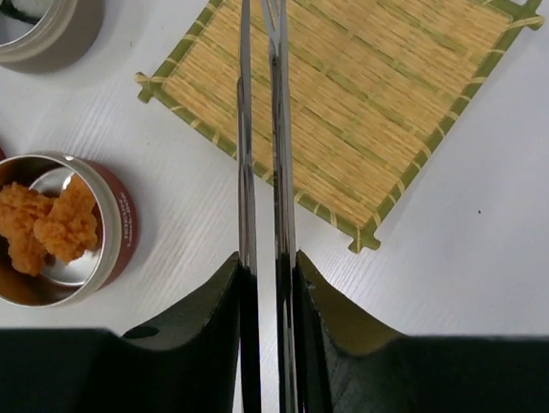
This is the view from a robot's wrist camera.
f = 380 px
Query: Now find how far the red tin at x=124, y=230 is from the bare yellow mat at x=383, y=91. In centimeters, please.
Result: 22.6 cm or so.
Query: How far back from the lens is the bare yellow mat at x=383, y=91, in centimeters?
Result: About 29.2 cm from the camera.
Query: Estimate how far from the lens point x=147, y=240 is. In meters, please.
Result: Roughly 0.314 m from the viewpoint.
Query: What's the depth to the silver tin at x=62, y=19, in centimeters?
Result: The silver tin at x=62, y=19 sits about 27.2 cm away.
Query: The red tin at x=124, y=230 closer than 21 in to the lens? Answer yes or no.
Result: Yes
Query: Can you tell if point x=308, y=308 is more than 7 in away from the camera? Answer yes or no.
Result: No
